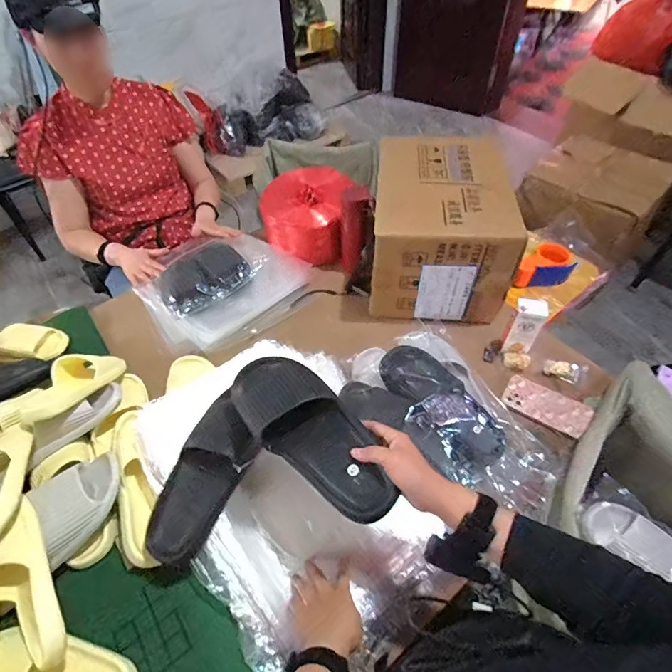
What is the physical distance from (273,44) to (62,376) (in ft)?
6.67

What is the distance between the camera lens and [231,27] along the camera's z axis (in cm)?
193.9

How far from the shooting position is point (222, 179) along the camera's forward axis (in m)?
2.11

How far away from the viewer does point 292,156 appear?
1.42 m

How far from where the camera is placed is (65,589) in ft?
1.96

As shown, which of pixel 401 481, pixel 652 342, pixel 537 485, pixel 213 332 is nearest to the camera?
pixel 401 481

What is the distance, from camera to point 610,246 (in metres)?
1.68

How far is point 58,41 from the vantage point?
0.88m

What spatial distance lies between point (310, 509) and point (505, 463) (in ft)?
1.11

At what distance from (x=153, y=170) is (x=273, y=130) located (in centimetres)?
129.7

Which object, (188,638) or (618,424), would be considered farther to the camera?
(618,424)

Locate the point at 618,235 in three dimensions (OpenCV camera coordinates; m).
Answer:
(1.107, -0.392, 1.624)

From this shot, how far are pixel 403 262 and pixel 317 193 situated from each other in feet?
1.34

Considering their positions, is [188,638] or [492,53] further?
[492,53]

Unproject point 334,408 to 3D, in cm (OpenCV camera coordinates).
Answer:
(-0.2, 9.3, 52.8)

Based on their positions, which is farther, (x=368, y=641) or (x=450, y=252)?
(x=450, y=252)

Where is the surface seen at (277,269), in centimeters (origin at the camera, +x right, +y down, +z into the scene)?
(-14.0, -16.0, 99.0)

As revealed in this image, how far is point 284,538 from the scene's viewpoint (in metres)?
0.63

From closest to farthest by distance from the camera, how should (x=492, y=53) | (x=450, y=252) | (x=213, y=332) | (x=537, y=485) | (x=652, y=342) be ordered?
(x=537, y=485) → (x=450, y=252) → (x=213, y=332) → (x=652, y=342) → (x=492, y=53)

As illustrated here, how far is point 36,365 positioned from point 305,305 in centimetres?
54.3

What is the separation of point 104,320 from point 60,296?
1.16 m

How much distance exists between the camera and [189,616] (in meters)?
0.59

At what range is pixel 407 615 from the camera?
0.59 metres
